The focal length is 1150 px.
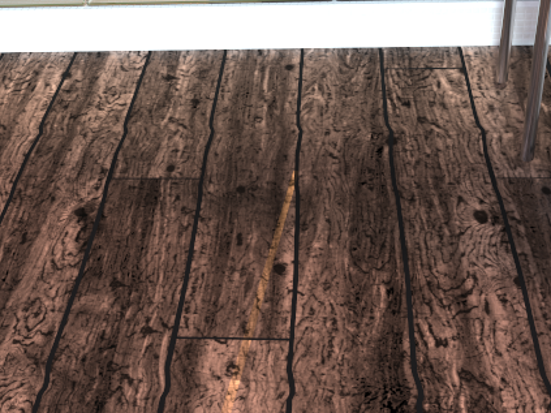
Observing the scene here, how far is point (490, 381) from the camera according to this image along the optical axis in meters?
1.99

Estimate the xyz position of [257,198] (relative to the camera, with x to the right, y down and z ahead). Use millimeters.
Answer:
(-41, -17, 2514)

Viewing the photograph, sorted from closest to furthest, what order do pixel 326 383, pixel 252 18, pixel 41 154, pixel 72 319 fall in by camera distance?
pixel 326 383 → pixel 72 319 → pixel 41 154 → pixel 252 18

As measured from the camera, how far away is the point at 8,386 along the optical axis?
6.51 ft

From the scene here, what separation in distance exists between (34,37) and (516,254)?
1.58 meters

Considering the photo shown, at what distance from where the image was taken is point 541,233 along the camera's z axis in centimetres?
238

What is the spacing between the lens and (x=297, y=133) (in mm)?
2775

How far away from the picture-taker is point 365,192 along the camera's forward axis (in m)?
2.53

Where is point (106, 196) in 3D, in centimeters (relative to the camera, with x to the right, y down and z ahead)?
(-37, -2, 253)

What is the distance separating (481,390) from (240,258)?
574 millimetres

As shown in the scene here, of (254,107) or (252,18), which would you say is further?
(252,18)

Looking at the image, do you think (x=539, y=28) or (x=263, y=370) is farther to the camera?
(x=539, y=28)

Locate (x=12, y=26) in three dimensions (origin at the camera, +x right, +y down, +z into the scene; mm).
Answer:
(-742, -508, 3204)

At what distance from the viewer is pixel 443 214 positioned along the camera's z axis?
2446 mm

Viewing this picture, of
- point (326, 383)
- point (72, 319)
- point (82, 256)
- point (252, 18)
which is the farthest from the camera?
point (252, 18)

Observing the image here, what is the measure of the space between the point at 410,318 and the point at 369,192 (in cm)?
46

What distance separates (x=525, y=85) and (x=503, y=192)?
1.82 ft

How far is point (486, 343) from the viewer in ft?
6.81

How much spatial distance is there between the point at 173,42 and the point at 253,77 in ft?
0.98

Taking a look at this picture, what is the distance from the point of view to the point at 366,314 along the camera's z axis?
215 centimetres

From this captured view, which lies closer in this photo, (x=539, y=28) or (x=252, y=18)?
(x=539, y=28)

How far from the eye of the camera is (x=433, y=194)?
2517 millimetres

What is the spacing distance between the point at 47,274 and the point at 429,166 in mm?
900
